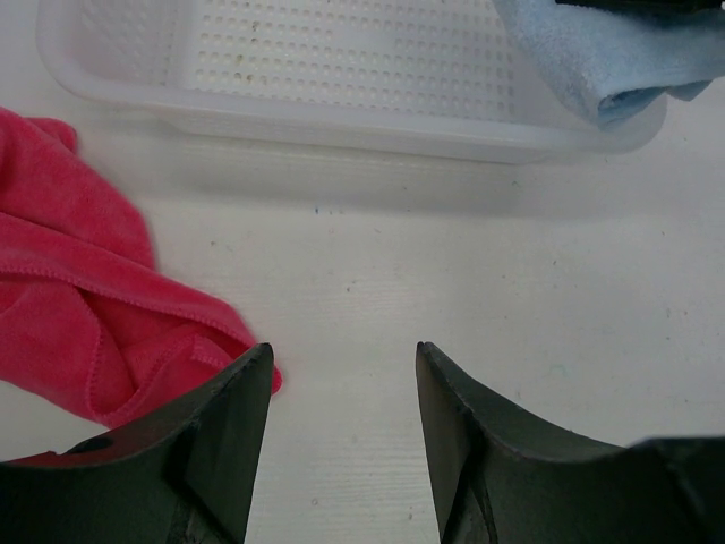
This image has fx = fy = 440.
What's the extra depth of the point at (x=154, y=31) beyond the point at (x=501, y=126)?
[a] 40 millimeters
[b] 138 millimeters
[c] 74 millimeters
c
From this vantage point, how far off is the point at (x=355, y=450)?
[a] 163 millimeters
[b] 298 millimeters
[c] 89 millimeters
b
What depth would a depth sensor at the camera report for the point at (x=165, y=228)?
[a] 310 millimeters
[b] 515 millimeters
a
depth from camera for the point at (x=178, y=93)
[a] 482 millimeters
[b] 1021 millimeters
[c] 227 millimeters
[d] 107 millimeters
c
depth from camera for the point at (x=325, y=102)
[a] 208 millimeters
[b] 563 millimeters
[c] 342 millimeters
c
